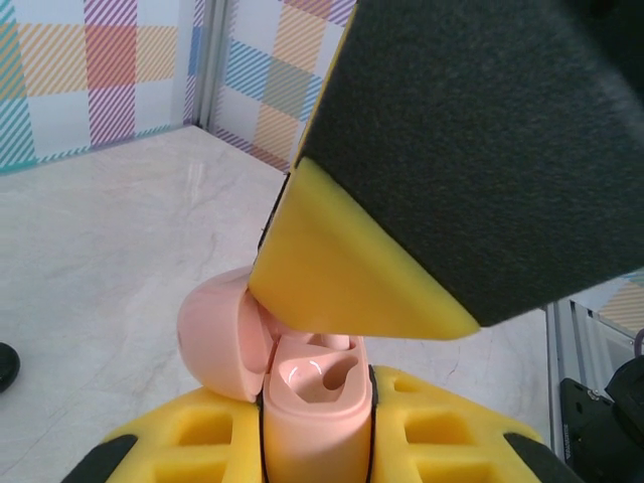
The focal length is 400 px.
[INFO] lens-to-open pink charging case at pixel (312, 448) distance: 6.3 centimeters
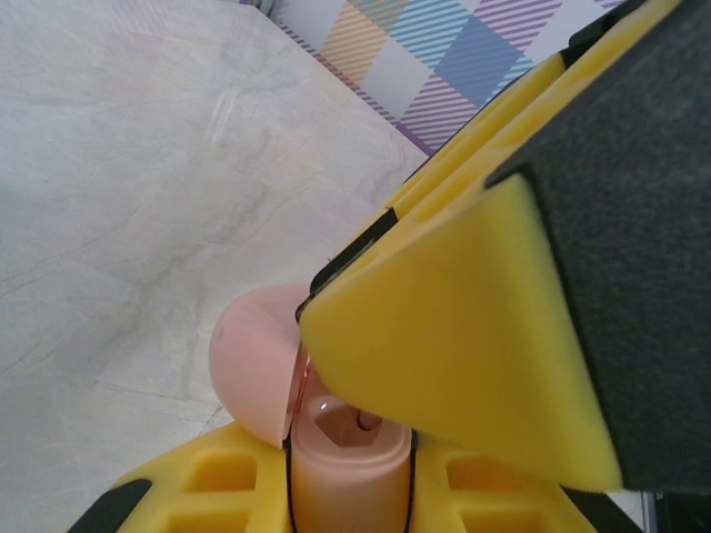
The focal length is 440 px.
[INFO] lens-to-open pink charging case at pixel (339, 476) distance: 6.2 centimeters
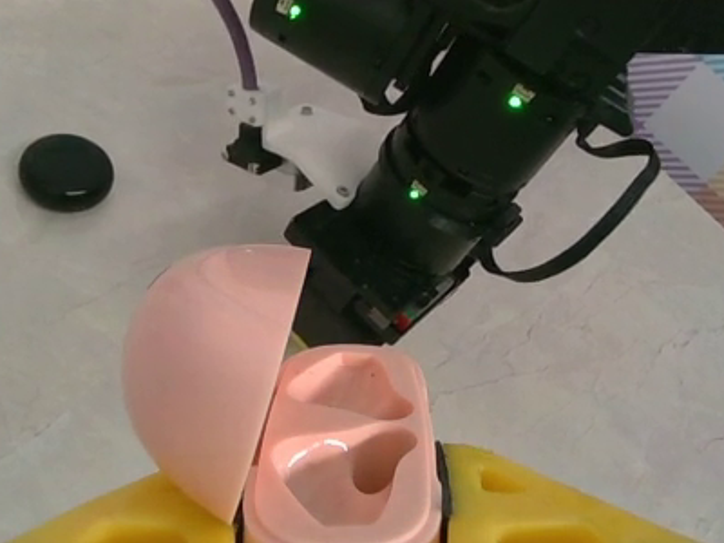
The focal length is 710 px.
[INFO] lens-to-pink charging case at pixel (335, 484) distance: 7.9 centimeters
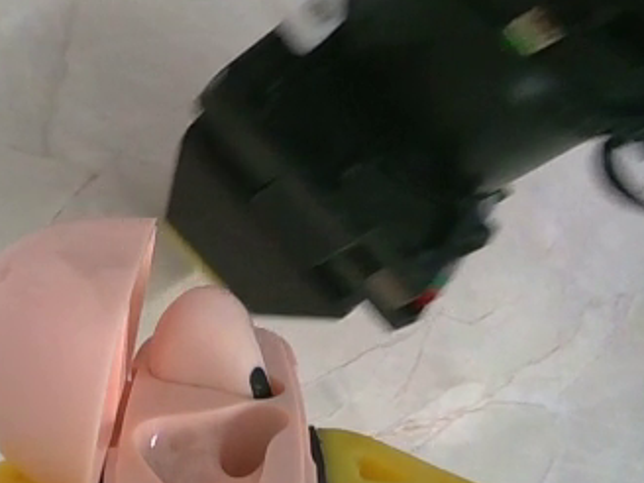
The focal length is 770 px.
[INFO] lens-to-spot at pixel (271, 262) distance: 19.0 centimeters
